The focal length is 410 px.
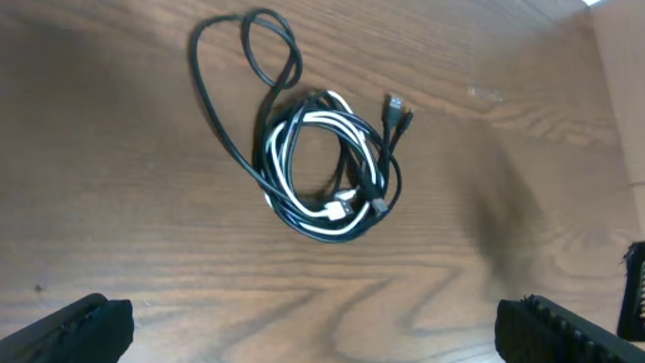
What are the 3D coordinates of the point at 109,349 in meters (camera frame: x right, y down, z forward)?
(-0.052, 0.041, 0.099)

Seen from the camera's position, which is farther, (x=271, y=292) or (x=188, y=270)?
(x=271, y=292)

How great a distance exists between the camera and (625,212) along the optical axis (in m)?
0.803

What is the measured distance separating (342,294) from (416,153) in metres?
0.181

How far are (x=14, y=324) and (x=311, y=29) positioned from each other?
320 millimetres

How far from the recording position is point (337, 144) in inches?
14.90

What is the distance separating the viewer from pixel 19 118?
23.1 centimetres

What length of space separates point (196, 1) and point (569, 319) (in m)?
0.326

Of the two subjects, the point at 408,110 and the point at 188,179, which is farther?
the point at 408,110

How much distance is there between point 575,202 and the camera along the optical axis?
2.189 ft

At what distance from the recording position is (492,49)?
601mm

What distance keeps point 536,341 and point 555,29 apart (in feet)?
2.794

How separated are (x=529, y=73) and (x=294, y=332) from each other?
1.885ft

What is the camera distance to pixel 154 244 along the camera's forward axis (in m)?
0.265

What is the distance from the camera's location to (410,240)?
1.354 feet

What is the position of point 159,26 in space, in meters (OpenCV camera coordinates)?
(-0.120, -0.114, 0.294)

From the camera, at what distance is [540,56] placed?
699 mm

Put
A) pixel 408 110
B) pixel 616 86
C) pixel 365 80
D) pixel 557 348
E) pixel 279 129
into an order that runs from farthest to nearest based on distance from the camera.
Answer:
pixel 616 86, pixel 408 110, pixel 365 80, pixel 279 129, pixel 557 348

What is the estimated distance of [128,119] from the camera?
269mm

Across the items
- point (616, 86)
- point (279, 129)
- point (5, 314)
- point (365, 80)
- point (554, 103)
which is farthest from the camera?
point (616, 86)

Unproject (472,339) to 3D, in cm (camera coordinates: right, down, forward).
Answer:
(16.3, 17.2, 44.3)

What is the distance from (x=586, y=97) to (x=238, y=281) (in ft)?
2.625

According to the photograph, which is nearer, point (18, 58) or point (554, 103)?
point (18, 58)
